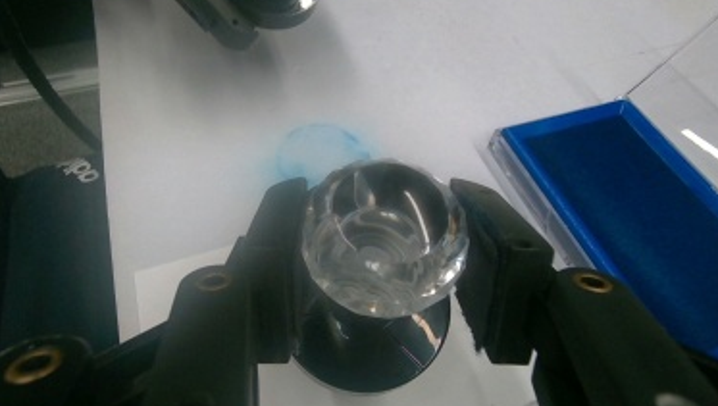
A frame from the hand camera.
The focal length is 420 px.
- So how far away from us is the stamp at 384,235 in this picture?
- Roughly 3.5 in from the viewpoint.
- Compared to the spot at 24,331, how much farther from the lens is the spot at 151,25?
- Around 2.5 in deeper.
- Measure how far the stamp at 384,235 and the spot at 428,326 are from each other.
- 1.0 in
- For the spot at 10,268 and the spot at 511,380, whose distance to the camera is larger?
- The spot at 10,268 is further away.
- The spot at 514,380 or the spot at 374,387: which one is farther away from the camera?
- The more distant is the spot at 514,380.
